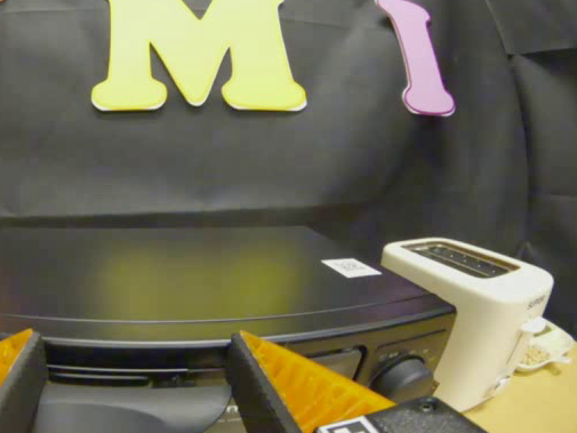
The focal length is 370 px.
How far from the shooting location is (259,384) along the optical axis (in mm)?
109

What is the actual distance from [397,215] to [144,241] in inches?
20.56

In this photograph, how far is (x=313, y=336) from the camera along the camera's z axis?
0.536 feet

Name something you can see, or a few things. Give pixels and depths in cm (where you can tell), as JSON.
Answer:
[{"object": "black toaster oven", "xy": [153, 281], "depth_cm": 20.3}, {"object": "white slot toaster", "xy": [479, 315]}, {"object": "round knob", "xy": [405, 377], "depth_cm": 17.7}]

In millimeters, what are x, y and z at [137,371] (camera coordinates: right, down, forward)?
(-57, 76, 135)

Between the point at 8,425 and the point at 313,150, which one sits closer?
the point at 8,425

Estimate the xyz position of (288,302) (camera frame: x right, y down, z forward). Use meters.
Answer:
(0.002, 0.051, 0.194)

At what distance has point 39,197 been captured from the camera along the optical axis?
1.386 ft

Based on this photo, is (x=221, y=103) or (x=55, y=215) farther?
(x=221, y=103)

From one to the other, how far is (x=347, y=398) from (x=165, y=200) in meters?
0.451

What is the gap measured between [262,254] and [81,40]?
47.1 cm

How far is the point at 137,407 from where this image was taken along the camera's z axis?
109 mm

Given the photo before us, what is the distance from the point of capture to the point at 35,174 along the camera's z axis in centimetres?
42.1

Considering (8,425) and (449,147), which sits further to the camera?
(449,147)

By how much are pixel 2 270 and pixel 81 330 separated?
101mm

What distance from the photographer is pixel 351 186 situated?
634 mm

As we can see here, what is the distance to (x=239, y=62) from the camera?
0.555 meters

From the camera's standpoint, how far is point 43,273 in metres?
0.189
